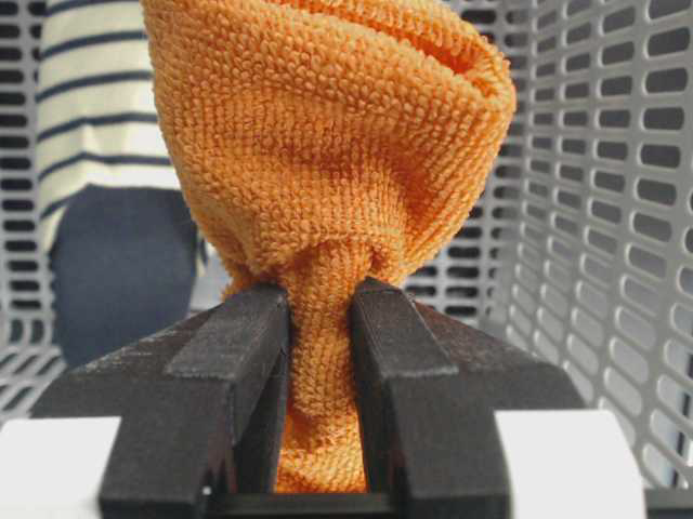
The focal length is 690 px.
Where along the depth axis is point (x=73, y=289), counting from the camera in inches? 14.8 inches
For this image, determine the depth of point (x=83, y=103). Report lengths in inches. 14.7 inches
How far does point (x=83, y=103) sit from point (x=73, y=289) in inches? 4.0 inches
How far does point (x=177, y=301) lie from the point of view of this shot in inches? 14.9 inches
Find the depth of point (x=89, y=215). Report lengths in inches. 14.6 inches
